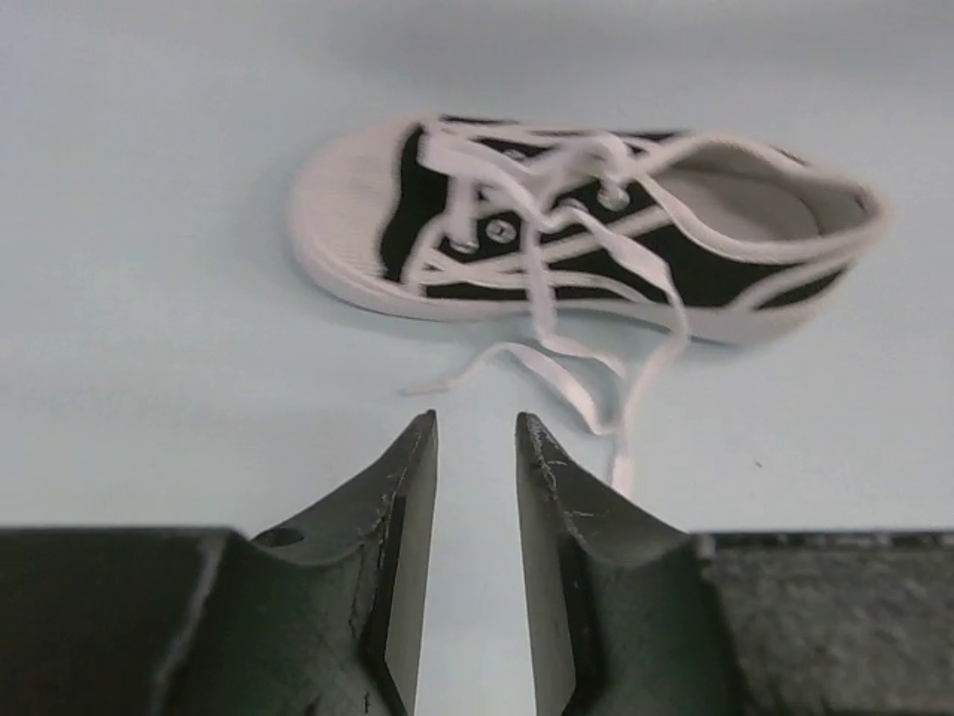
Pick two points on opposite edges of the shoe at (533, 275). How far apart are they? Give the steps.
Real size ≈ 22.5 cm
Edge pixels: (298, 260), (830, 294)
Size in pixels = √((830 - 298)² + (294 - 260)²) = 533 px
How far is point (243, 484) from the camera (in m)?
0.265
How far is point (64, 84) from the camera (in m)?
0.293
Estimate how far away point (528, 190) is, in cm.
22.5
